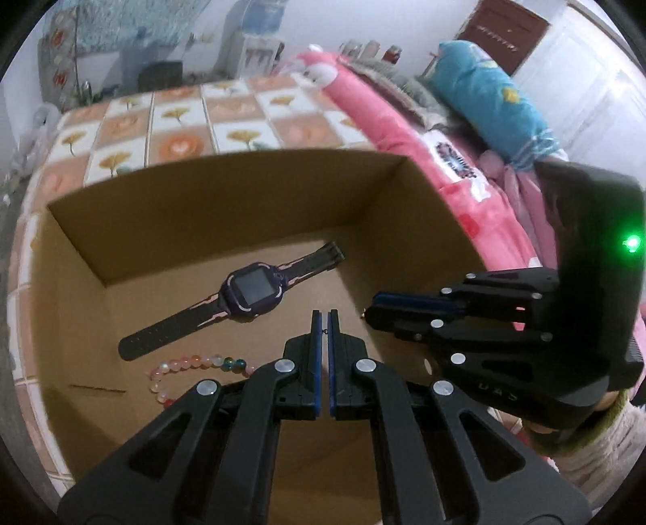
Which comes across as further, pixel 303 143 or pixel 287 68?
pixel 287 68

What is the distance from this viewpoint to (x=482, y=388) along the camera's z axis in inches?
3.01

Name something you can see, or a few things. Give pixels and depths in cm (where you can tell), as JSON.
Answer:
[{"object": "purple smartwatch", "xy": [246, 291], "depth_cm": 19.8}, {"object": "open cardboard box", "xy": [226, 189], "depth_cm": 15.8}, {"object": "blue pillow", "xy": [492, 101], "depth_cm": 48.5}, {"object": "pink quilt", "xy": [403, 133], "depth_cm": 40.2}, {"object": "bead bracelet", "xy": [189, 365]}]

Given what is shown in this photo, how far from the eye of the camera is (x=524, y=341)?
83 mm

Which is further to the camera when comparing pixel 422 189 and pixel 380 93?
pixel 380 93

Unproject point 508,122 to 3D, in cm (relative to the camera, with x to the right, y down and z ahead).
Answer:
(51.3, -37.8, 47.2)

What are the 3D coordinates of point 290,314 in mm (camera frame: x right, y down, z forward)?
(-30, 51, 217)

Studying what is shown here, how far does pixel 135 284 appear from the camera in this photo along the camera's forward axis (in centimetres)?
17.4

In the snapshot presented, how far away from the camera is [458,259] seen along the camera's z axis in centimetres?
19.3

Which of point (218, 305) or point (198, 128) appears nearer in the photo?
point (218, 305)

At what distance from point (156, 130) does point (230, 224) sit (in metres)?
0.25

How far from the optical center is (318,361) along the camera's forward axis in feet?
0.28

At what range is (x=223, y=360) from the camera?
6.89 inches

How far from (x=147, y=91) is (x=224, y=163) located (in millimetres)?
1435

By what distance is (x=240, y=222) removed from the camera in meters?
0.20

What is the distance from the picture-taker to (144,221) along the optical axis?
0.453 feet

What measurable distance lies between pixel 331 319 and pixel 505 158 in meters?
0.74

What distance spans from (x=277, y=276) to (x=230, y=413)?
15.7 cm
